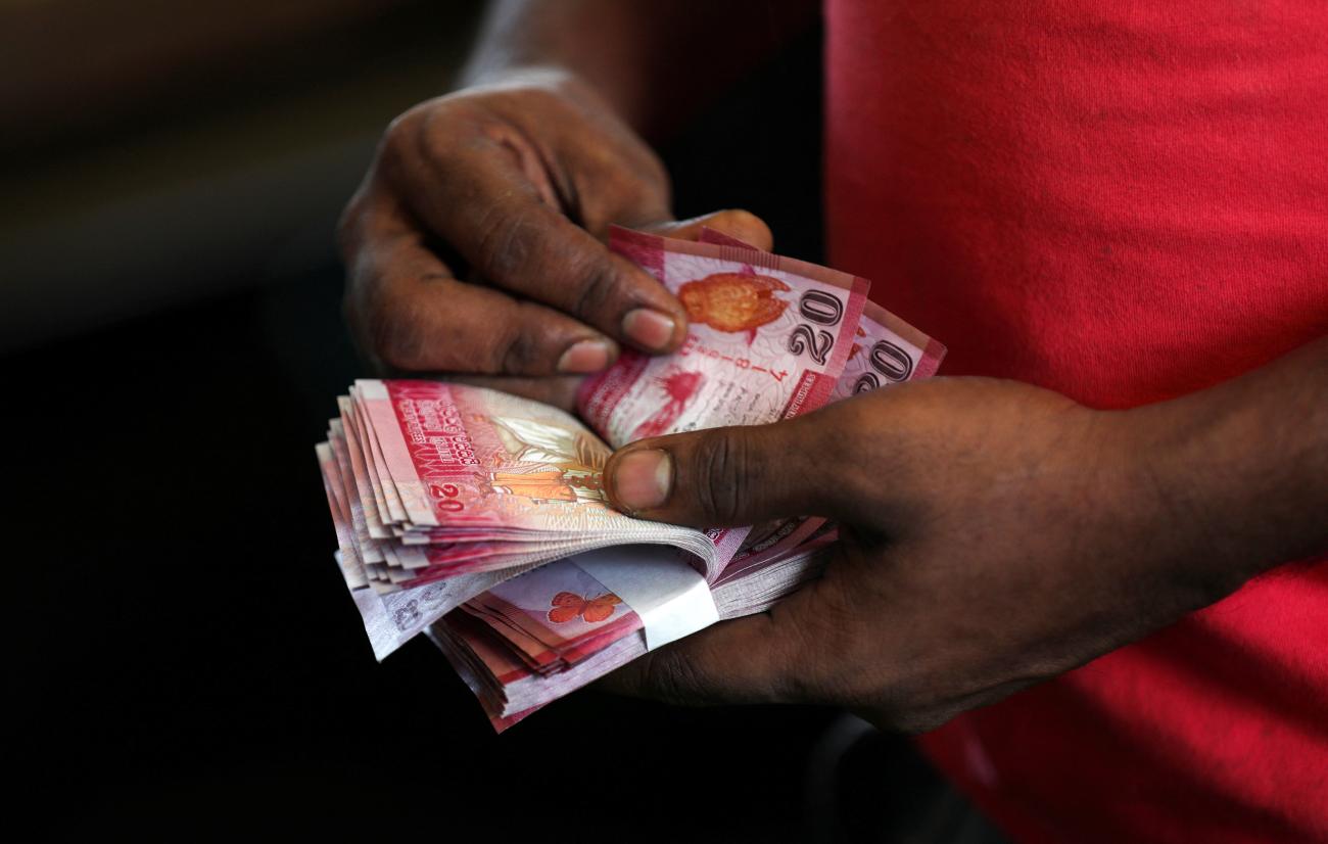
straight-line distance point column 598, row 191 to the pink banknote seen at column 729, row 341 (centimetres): 6.6
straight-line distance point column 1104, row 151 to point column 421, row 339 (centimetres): 18.8
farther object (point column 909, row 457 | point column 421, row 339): point column 421, row 339
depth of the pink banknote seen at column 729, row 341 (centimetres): 39.8
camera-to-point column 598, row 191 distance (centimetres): 42.7
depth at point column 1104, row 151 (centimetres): 35.1
